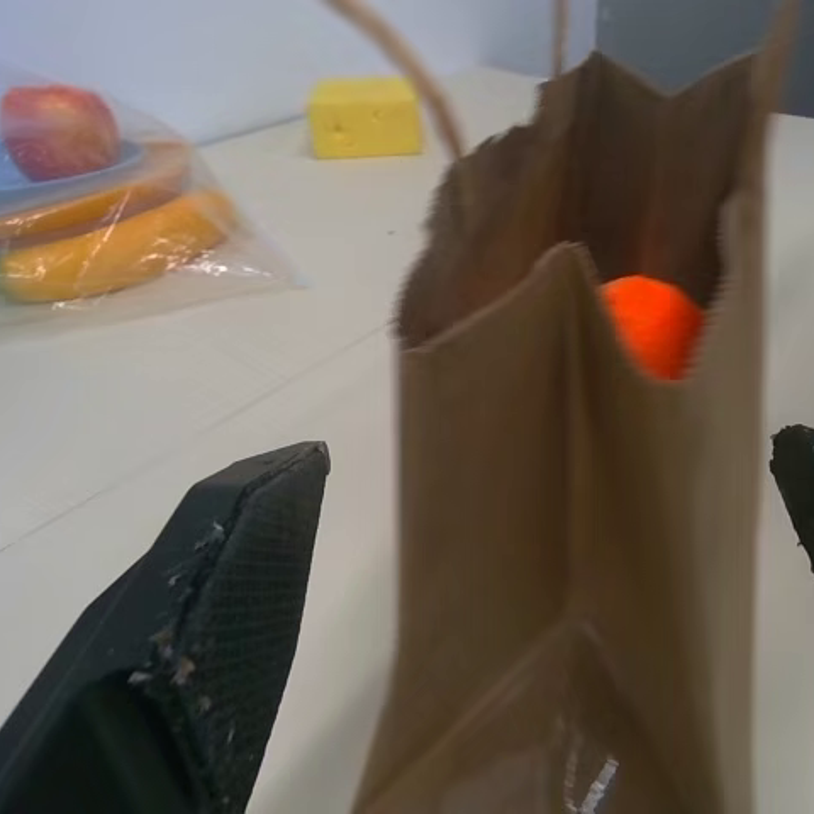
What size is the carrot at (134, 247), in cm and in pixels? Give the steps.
Actual size ≈ 14.6 cm
Edges: (3, 291), (232, 215)
Size in pixels = √((232 − 3)² + (291 − 215)²) = 241 px
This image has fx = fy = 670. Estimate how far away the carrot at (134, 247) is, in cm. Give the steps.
Depth = focal length × actual size ÷ size in pixels = 670 × 14.6 ÷ 241 = 40.6 cm
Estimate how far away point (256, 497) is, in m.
0.07
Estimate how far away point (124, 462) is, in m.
0.30
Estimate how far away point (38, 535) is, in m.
0.27
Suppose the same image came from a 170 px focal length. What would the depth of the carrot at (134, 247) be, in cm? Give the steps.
Depth = focal length × actual size ÷ size in pixels = 170 × 14.6 ÷ 241 = 10.3 cm
